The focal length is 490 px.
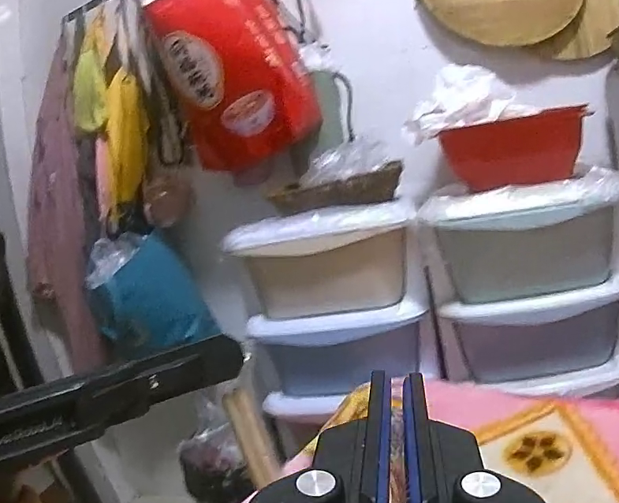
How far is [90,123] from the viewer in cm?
115.3

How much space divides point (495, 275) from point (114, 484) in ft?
4.794

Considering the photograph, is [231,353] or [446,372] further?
[446,372]

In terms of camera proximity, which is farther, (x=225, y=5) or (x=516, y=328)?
(x=225, y=5)

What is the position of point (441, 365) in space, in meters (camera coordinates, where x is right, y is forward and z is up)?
(0.245, 0.873, -0.216)

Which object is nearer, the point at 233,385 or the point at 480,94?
the point at 233,385

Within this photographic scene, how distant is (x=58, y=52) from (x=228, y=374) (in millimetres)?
1427

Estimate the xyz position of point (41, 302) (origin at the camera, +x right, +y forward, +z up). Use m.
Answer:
(-0.832, 1.320, -0.144)

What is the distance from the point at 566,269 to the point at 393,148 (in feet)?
1.226

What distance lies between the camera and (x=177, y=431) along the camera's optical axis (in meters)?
1.341

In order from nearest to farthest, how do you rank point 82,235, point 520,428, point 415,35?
1. point 520,428
2. point 415,35
3. point 82,235

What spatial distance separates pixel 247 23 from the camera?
87.4 cm

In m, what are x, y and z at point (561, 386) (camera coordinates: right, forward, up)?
(0.424, 0.722, -0.232)

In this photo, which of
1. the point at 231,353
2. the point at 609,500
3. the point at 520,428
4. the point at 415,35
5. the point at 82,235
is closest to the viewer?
the point at 231,353

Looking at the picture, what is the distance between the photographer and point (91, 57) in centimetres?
116.1

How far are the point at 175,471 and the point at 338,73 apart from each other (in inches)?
50.11

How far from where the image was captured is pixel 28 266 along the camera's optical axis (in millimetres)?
1267

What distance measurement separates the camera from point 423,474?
0.270 ft

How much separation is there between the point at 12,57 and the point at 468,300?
1.544 m

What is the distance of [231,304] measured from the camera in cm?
125.1

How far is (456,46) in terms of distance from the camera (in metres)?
0.977

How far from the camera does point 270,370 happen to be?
3.177ft

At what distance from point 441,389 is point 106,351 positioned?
945mm
